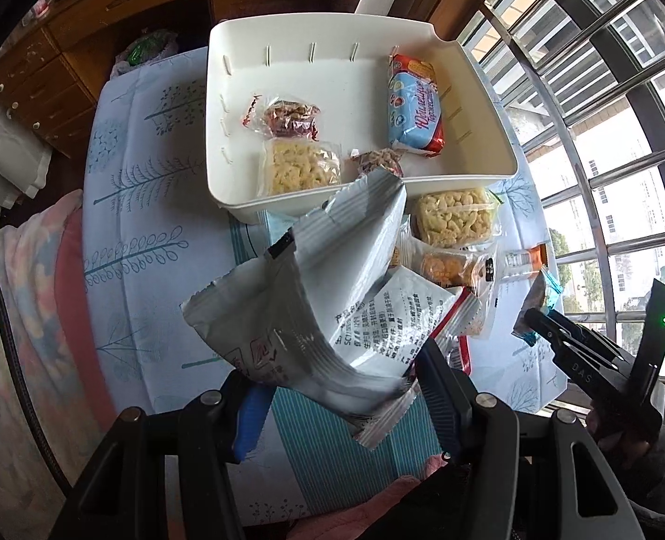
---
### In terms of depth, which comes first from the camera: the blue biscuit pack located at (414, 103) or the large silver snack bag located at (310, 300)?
large silver snack bag

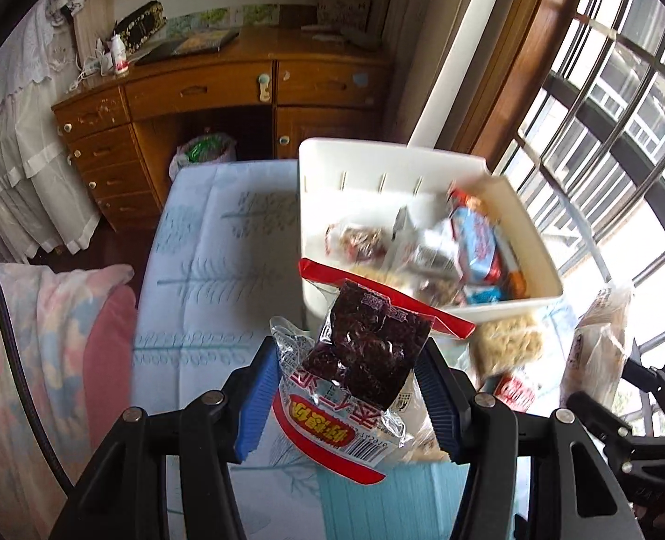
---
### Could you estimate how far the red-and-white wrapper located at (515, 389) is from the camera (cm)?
26.8

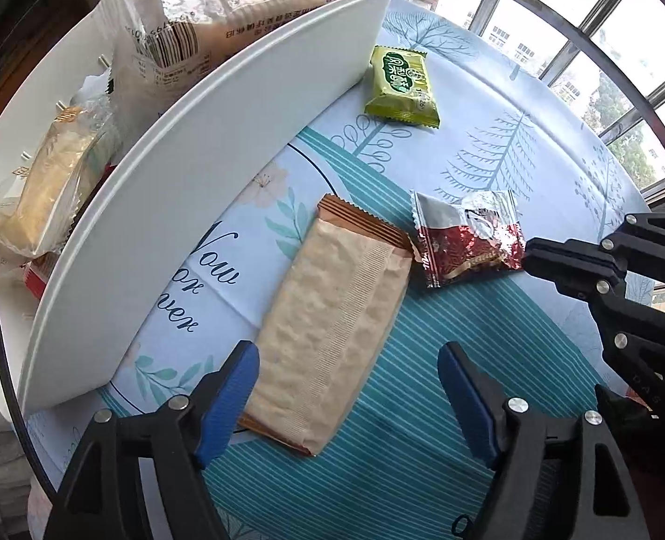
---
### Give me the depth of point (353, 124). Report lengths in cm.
14.6

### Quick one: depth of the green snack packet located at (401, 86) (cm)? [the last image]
13.2

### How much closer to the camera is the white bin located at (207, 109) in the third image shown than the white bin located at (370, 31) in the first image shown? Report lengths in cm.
21.5

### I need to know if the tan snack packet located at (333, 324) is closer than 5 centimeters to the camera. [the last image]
Nope.

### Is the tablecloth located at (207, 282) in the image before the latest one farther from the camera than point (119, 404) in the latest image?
Yep.

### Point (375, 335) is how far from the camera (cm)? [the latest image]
11.5

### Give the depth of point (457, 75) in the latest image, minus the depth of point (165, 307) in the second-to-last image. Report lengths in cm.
-14.2

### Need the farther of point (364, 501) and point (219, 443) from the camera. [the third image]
point (364, 501)

